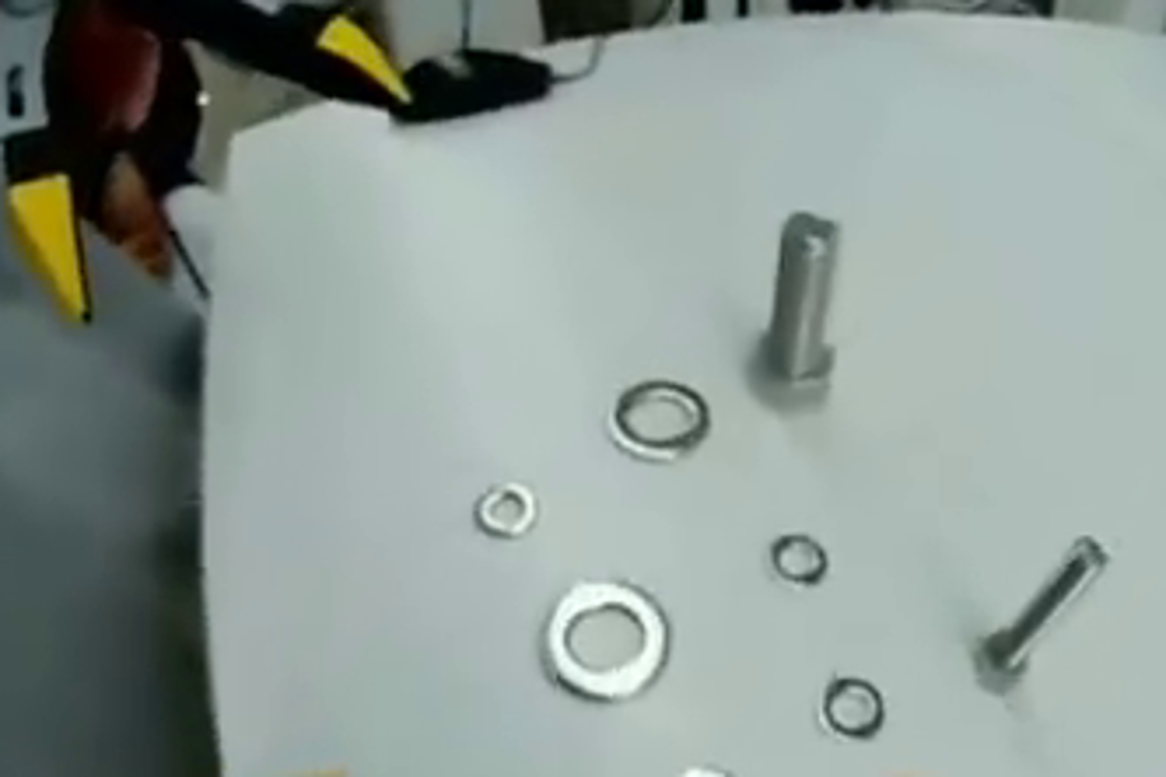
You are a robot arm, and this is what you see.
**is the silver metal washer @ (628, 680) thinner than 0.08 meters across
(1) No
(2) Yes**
2

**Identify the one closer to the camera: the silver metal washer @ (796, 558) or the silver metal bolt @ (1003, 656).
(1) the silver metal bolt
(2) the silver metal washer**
1

